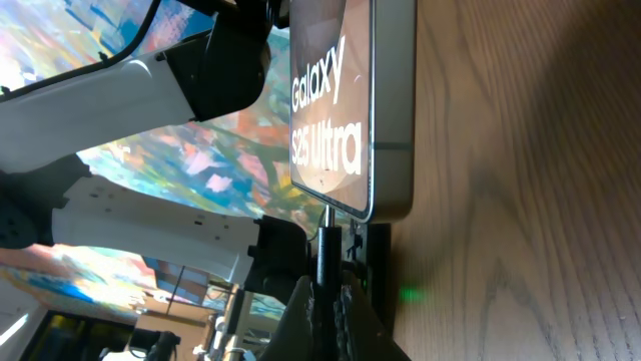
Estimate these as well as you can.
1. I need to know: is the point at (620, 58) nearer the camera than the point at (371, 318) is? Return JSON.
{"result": false}
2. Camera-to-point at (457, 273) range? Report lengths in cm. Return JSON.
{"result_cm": 29.1}
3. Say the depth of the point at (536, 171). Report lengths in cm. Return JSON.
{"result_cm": 24.4}
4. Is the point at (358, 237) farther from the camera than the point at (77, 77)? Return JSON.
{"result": true}
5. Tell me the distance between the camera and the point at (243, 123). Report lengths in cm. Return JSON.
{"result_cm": 106.4}
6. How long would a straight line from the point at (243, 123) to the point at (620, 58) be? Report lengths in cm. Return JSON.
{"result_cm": 96.5}
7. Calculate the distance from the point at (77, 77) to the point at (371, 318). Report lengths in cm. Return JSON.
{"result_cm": 27.9}
